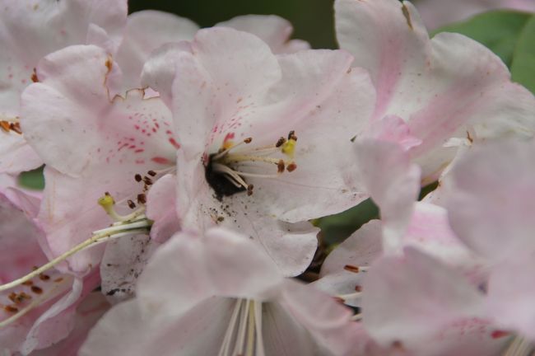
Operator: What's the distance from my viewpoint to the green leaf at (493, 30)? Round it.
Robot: Maybe 41 centimeters.
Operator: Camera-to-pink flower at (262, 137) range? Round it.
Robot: I'd estimate 34 centimeters.
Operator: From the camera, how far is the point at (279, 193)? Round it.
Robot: 33 centimeters, roughly.
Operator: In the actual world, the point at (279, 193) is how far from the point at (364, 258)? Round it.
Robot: My estimate is 3 centimeters.
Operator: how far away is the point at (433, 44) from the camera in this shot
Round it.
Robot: Depth: 33 centimeters.
